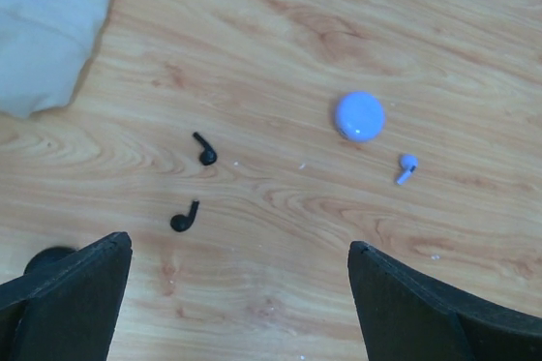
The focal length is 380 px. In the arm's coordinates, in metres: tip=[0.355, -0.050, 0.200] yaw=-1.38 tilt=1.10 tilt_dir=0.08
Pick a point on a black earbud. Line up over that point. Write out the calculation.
Black earbud: pixel (181, 223)
Spot straight below the gripper: (191, 264)
Gap right in the image ≈ -0.011 m
Gap up in the image ≈ 0.035 m
Image right, in the arm's axes = (cos(yaw), sin(yaw)) = (cos(-1.38), sin(-1.38)) = (0.190, -0.982)
Image up, in the arm's axes = (-sin(yaw), cos(yaw)) = (0.982, 0.190)
Move = gap right × image right + gap up × image up = -0.011 × (0.190, -0.982) + 0.035 × (0.982, 0.190) = (0.032, 0.017) m
Target = tip + move = (0.355, -0.050) + (0.032, 0.017) = (0.387, -0.033) m
Distance to move = √(0.032² + 0.017²) = 0.036 m
Lined up before the move (within 0.02 m)? 0.036 ≥ 0.02, so no
